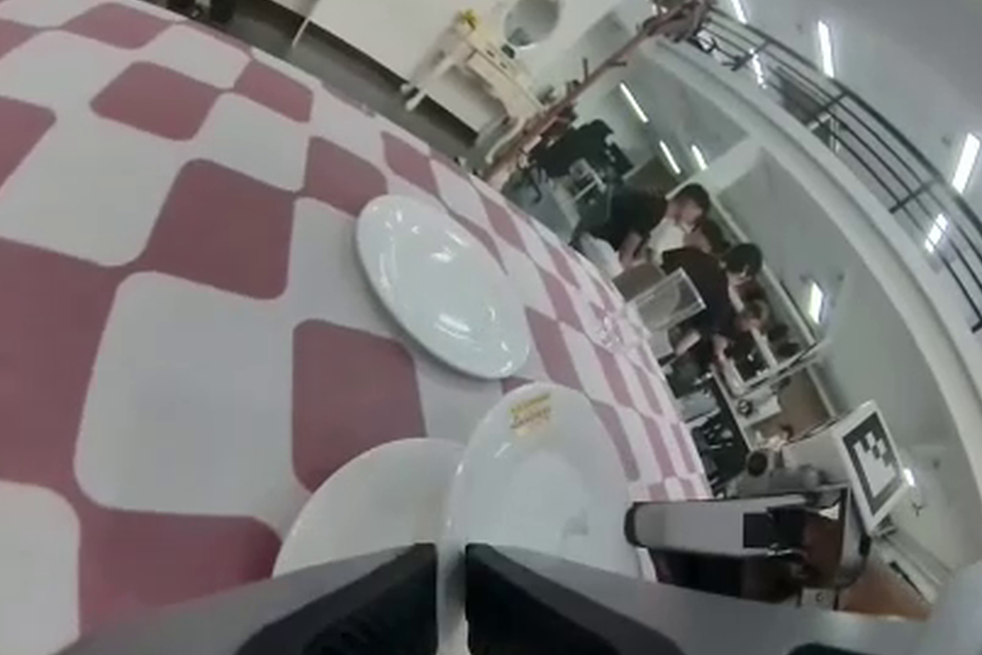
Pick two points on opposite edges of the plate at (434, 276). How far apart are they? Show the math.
Real span ~ 15.1 cm
Opposite edges: (365, 209), (520, 364)
Span in pixels = sqrt((520 - 365)**2 + (364 - 209)**2) = 219 px
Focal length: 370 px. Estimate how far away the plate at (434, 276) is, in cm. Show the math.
Distance = focal length * real span / span in pixels = 370 * 15.1 / 219 = 25.5 cm
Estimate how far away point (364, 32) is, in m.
2.374
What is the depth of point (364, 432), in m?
0.160
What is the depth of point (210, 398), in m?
0.120
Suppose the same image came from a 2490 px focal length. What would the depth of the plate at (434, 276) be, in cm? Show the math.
Distance = focal length * real span / span in pixels = 2490 * 15.1 / 219 = 171.7 cm
